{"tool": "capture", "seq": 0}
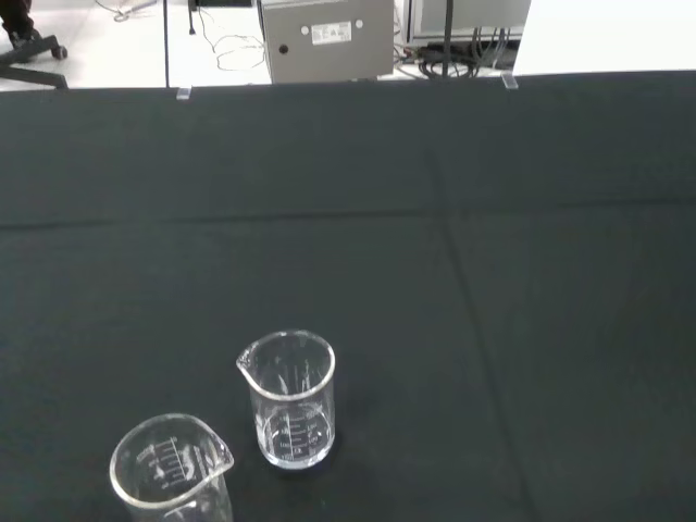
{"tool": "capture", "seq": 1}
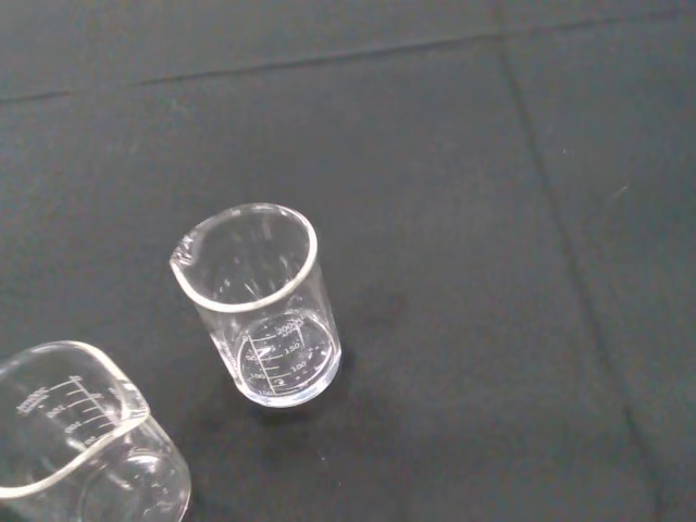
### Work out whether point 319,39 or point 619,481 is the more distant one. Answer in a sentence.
Point 319,39 is the more distant one.

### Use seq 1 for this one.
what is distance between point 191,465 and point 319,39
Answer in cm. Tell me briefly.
Estimated: 40.4 centimetres.

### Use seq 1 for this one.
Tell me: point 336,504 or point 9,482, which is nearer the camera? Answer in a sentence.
That's point 9,482.

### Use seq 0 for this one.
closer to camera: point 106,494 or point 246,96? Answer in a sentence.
Point 106,494 is in front.

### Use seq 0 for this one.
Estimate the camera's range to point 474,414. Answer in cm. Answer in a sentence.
That's 56.9 centimetres.

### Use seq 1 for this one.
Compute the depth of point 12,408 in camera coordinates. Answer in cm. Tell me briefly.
29.6 centimetres from the camera.

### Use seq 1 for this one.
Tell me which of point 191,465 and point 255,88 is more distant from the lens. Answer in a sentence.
Point 255,88 sits farther back.

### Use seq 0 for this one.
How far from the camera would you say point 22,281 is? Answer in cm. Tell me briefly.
About 69.6 centimetres from the camera.

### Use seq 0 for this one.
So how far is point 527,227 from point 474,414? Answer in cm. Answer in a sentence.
It comes to 27.5 centimetres.

